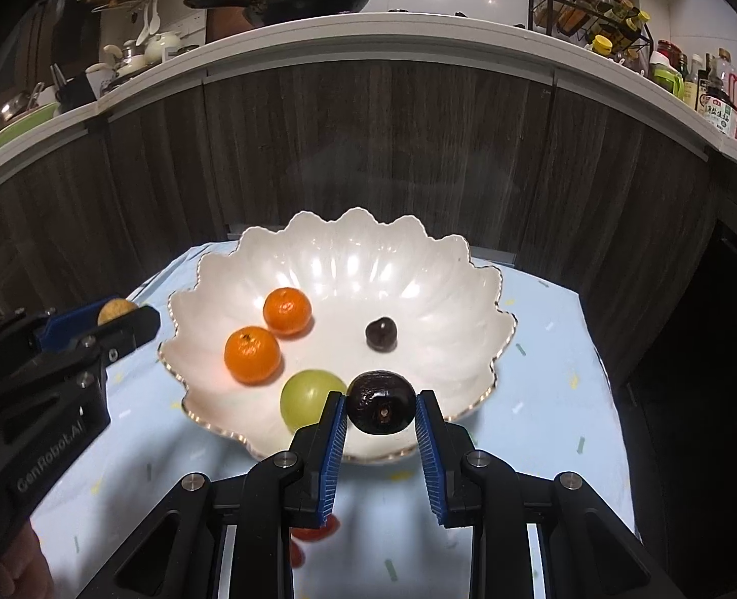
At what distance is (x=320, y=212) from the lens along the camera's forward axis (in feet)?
1.817

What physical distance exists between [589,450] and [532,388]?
0.077 m

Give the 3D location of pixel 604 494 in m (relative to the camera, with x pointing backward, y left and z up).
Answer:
(-0.147, -0.174, -0.142)

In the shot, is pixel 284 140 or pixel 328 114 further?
pixel 284 140

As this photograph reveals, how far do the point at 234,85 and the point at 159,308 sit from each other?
1.308ft

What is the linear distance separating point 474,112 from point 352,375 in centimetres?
40.6

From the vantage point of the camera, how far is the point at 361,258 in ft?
1.126

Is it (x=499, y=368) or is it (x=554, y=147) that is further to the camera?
(x=554, y=147)

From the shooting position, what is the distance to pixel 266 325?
0.982ft

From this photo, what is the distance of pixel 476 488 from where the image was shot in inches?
2.59

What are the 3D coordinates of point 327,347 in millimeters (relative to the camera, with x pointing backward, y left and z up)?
(-276, 37, -43)

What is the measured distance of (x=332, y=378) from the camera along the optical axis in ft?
0.648

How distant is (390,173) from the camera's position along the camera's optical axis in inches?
18.97

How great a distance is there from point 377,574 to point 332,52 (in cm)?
59.6

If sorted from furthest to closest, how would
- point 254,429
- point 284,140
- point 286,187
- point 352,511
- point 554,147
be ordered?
point 286,187
point 284,140
point 554,147
point 254,429
point 352,511

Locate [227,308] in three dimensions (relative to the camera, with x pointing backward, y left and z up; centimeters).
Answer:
(-28.6, 13.9, -0.7)

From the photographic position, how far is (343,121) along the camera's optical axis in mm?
441

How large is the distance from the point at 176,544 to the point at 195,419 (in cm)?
12.2

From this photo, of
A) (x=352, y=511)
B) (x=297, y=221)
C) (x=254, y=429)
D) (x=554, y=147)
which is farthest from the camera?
(x=554, y=147)

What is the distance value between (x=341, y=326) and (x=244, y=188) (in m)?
0.408

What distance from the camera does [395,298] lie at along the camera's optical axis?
1.065 feet

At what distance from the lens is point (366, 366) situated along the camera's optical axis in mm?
262

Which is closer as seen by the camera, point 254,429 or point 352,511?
point 352,511
